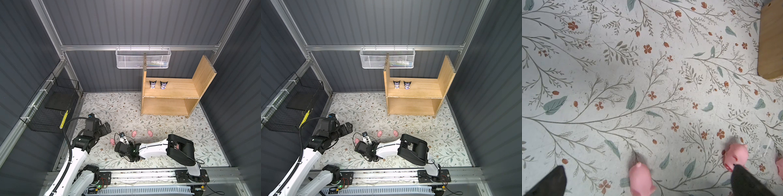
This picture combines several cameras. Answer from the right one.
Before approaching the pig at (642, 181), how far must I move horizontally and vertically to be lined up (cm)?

left by 0.6 cm / down by 12.6 cm

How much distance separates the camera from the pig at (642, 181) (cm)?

22.2 cm

